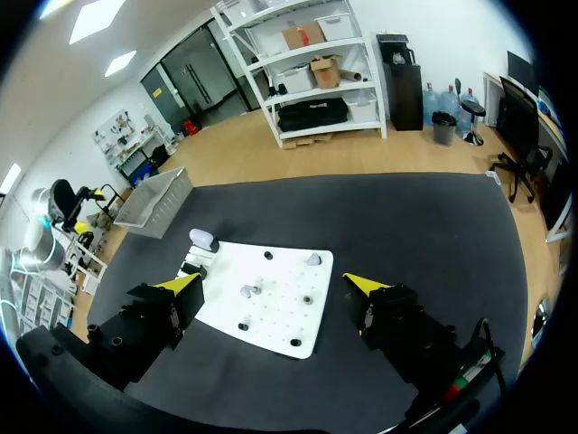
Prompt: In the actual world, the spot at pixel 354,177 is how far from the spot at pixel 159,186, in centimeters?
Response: About 70.7 centimeters apart.

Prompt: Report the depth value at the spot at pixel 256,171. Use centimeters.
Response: That's 195.8 centimeters.

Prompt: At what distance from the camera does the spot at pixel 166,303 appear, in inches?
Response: Roughly 2.4 inches.

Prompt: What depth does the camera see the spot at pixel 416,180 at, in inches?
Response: Maybe 11.5 inches.

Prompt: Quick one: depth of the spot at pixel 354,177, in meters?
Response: 0.360 meters.

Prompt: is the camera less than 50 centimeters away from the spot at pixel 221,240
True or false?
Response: true

